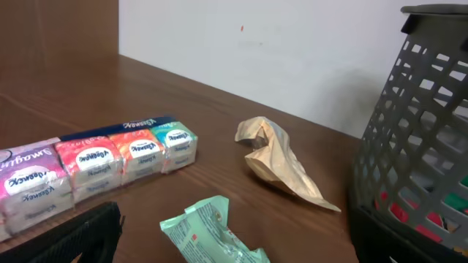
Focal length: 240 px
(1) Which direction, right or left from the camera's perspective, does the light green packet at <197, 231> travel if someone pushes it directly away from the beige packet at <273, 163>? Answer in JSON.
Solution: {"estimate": "left"}
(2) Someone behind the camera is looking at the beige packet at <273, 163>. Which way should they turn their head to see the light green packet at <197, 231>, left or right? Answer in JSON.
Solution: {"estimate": "left"}
